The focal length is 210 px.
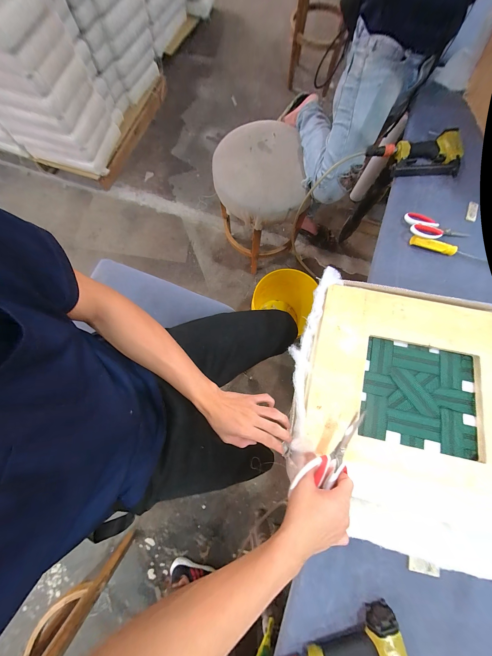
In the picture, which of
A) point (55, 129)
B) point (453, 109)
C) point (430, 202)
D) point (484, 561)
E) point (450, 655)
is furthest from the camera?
point (55, 129)

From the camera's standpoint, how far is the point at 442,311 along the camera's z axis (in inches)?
18.61

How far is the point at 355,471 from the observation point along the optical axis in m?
0.395

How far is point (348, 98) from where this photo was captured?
68.0 centimetres

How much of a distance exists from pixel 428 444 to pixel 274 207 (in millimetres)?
913

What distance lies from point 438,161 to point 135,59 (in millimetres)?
2079

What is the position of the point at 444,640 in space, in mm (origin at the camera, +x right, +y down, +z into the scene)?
(393, 618, 422)

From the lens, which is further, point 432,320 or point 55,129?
point 55,129

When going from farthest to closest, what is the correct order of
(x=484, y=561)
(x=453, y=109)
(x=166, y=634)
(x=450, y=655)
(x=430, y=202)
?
(x=453, y=109), (x=430, y=202), (x=450, y=655), (x=484, y=561), (x=166, y=634)

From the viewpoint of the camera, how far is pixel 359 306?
0.470 meters

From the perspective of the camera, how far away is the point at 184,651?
22.8 cm

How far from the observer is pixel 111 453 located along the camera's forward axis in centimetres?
30.1

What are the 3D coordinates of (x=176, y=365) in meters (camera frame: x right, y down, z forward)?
(-0.127, 0.069, 0.392)

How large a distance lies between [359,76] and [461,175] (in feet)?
1.430

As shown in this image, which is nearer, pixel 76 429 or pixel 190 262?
pixel 76 429

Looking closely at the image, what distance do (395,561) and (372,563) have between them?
4.7cm

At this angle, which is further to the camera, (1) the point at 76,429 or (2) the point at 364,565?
(2) the point at 364,565

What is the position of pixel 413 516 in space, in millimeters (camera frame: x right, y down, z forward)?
(298, 335, 379)

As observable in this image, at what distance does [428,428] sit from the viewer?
0.431 metres

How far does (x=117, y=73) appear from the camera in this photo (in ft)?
4.622

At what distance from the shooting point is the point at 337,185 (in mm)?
782

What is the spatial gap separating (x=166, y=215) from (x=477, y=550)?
1.929 m

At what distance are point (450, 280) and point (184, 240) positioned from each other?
56.12 inches
